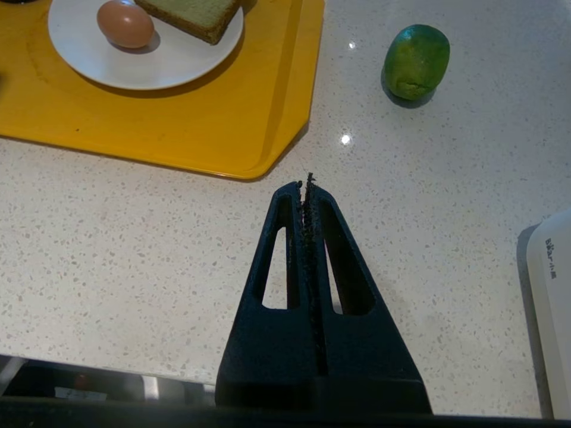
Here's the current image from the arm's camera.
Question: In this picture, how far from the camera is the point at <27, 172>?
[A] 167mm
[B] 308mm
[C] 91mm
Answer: B

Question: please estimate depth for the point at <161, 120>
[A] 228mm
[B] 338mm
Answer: B

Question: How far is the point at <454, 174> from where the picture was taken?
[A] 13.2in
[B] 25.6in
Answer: A

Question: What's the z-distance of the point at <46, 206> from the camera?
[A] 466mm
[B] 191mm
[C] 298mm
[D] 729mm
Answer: C

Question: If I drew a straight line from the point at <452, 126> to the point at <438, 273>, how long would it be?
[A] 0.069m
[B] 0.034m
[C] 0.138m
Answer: C

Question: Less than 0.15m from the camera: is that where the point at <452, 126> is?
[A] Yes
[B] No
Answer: B

